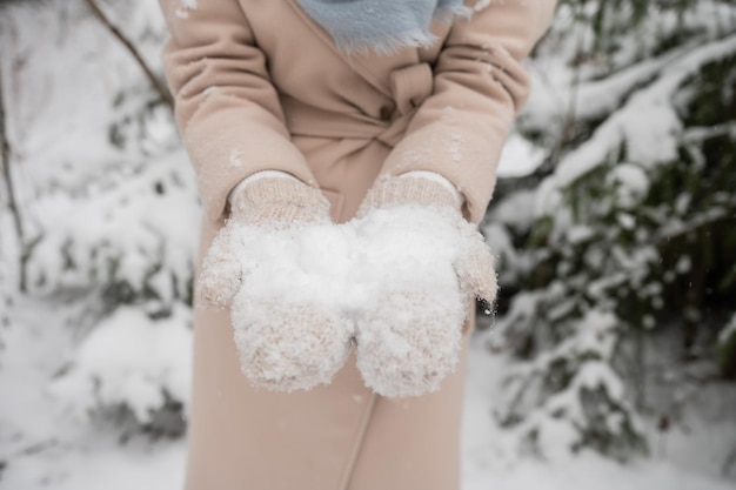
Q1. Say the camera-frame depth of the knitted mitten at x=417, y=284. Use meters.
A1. 0.70

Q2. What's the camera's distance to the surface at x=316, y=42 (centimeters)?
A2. 88

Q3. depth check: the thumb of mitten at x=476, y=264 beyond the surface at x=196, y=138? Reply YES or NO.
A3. NO

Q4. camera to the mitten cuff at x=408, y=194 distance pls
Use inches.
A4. 32

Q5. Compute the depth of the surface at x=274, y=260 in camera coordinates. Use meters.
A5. 0.73

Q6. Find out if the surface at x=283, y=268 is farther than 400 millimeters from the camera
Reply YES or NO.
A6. YES

